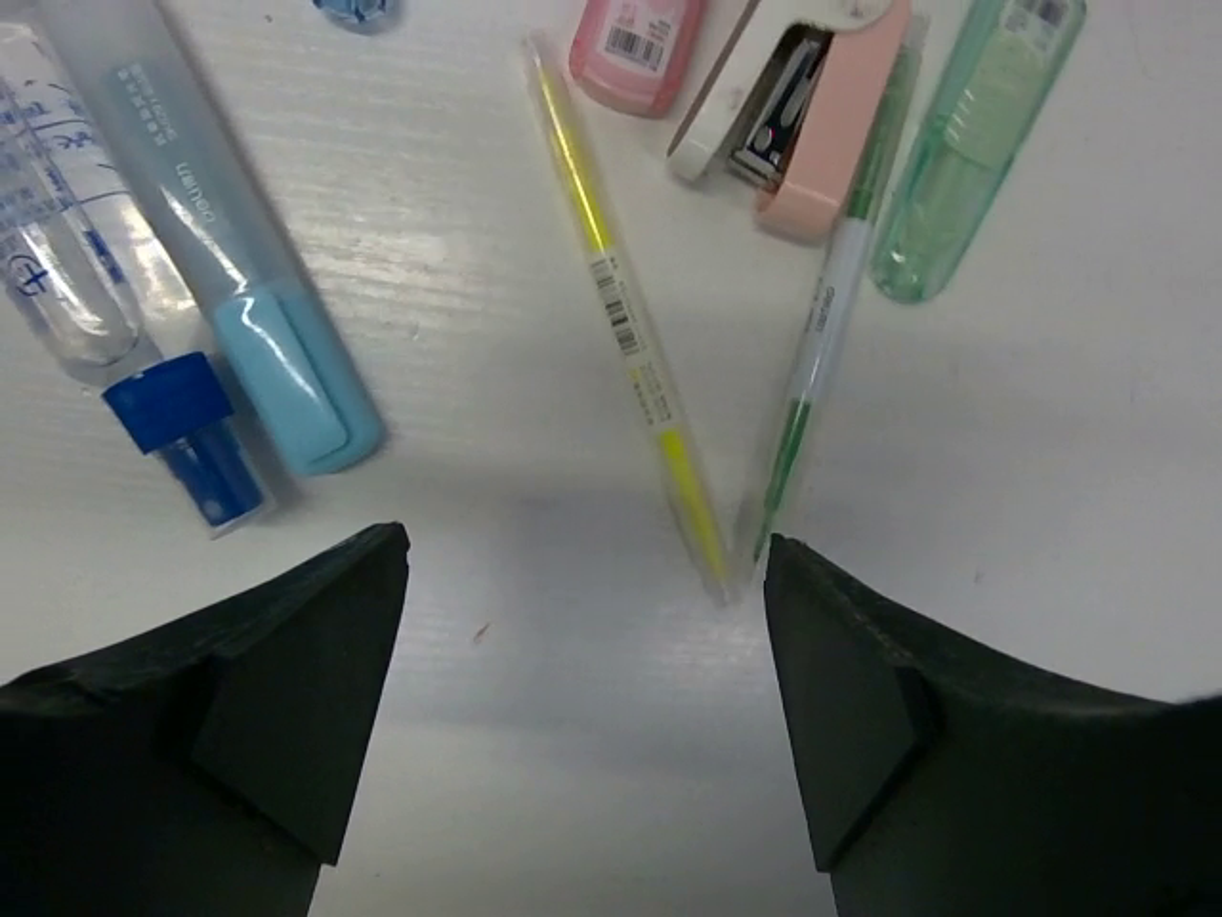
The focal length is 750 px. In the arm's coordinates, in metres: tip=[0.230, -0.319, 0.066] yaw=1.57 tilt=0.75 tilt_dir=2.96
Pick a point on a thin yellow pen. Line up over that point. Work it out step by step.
Thin yellow pen: pixel (652, 381)
Spot straight below the gripper: (557, 497)
Gap right in the picture ≈ 0.025 m
Gap up in the picture ≈ 0.031 m
Picture right, in the arm's axes = (cos(yaw), sin(yaw)) = (cos(1.57), sin(1.57)) = (0.001, 1.000)
Picture up, in the arm's axes = (-sin(yaw), cos(yaw)) = (-1.000, 0.001)
Move = gap right × picture right + gap up × picture up = 0.025 × (0.001, 1.000) + 0.031 × (-1.000, 0.001) = (-0.031, 0.025) m
Goal = tip + move = (0.230, -0.319) + (-0.031, 0.025) = (0.199, -0.294) m
Distance to move = √((-0.031)² + 0.025²) = 0.040 m
Lined up before the move (within 0.02 m)? 0.040 ≥ 0.02, so no
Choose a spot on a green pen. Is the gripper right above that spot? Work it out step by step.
Green pen: pixel (854, 230)
Spot straight below the gripper: (557, 497)
Gap right in the picture ≈ 0.076 m
Gap up in the picture ≈ 0.070 m
Picture right, in the arm's axes = (cos(yaw), sin(yaw)) = (cos(1.57), sin(1.57)) = (0.001, 1.000)
Picture up, in the arm's axes = (-sin(yaw), cos(yaw)) = (-1.000, 0.001)
Move = gap right × picture right + gap up × picture up = 0.076 × (0.001, 1.000) + 0.070 × (-1.000, 0.001) = (-0.070, 0.076) m
Goal = tip + move = (0.230, -0.319) + (-0.070, 0.076) = (0.160, -0.243) m
Distance to move = √((-0.070)² + 0.076²) = 0.103 m
Lined up (within 0.02 m)? 0.103 ≥ 0.02, so no
